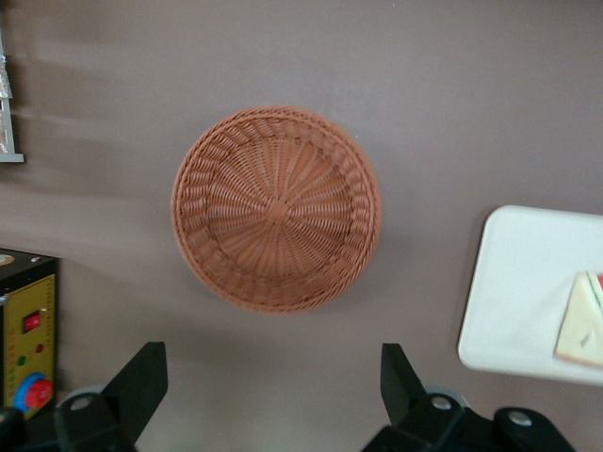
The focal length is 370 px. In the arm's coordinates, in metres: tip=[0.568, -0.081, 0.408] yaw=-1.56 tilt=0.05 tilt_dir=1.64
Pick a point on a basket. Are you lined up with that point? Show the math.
Basket: pixel (277, 198)
Where the gripper would land: (308, 221)
Gap right in the image: about -0.047 m
Gap up in the image: about 0.037 m
Image right, in the arm's axes = (cos(yaw), sin(yaw)) = (cos(-1.56), sin(-1.56)) = (0.011, -1.000)
Image up, in the arm's axes = (-sin(yaw), cos(yaw)) = (1.000, 0.011)
Move = gap right * image right + gap up * image up = -0.047 * (0.011, -1.000) + 0.037 * (1.000, 0.011) = (0.036, 0.047) m
Goal = tip + move = (0.568, -0.081) + (0.036, 0.047) = (0.604, -0.034) m
Length of the move = sqrt(0.036^2 + 0.047^2) = 0.059 m
Lined up (within 0.02 m)? 0.059 >= 0.02, so no
